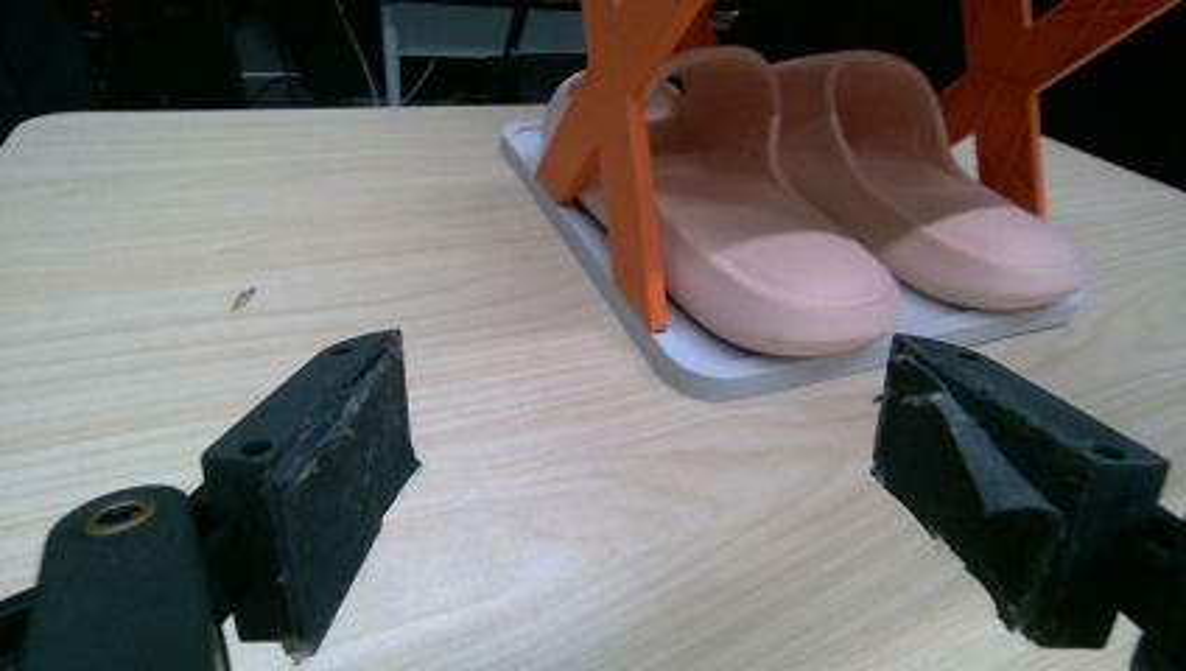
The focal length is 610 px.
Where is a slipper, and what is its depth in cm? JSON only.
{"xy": [966, 247], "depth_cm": 26.8}
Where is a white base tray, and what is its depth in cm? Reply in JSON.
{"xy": [709, 370], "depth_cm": 22.4}
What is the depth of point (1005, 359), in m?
0.27
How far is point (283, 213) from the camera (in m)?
0.30
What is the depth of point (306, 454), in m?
0.07
